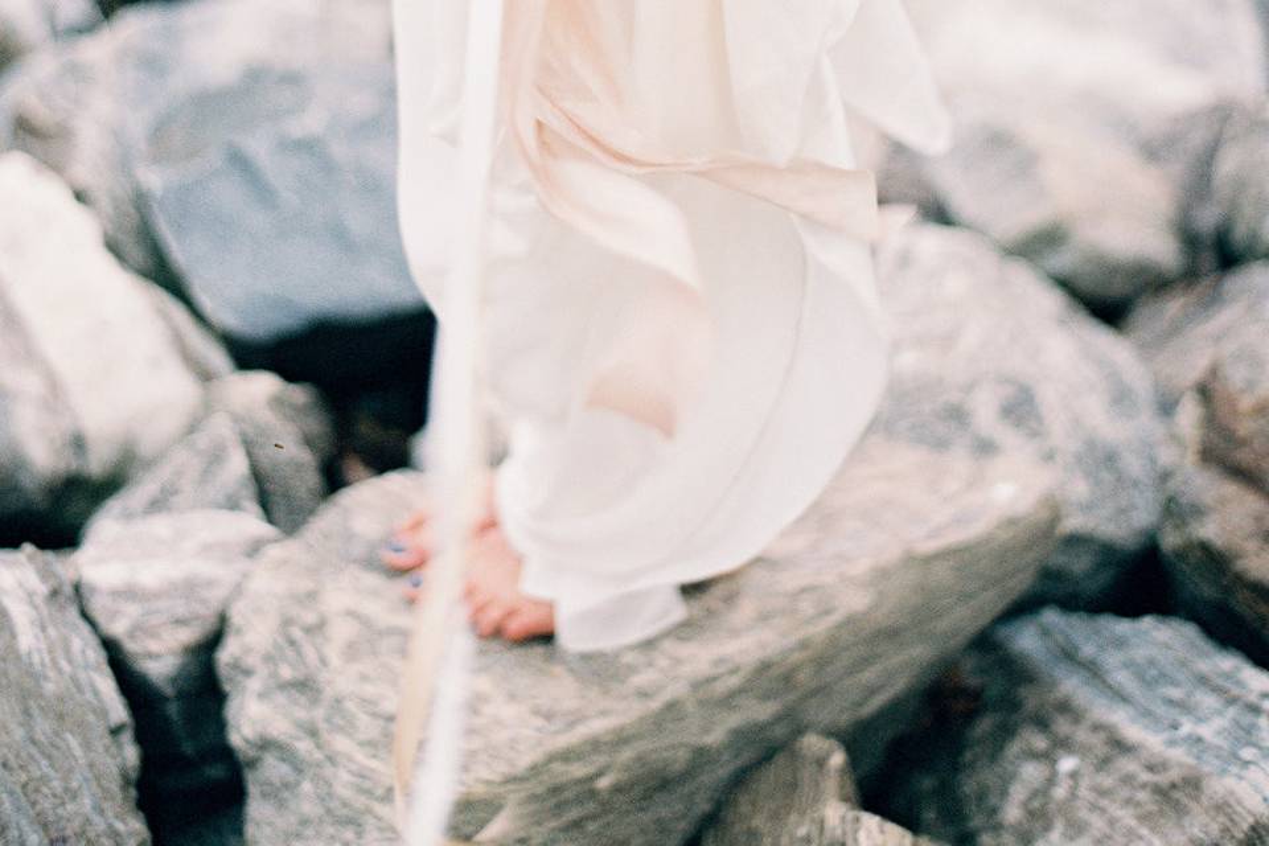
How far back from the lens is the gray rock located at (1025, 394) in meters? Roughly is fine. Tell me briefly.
Approximately 1.7 meters.
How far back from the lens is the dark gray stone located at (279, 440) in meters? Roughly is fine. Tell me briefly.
Approximately 1.7 meters.
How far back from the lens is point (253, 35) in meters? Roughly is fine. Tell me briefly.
Approximately 2.0 meters.
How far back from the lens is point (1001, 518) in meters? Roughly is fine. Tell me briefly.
Approximately 1.5 meters.
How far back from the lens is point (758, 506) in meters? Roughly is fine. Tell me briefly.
Approximately 1.3 meters.
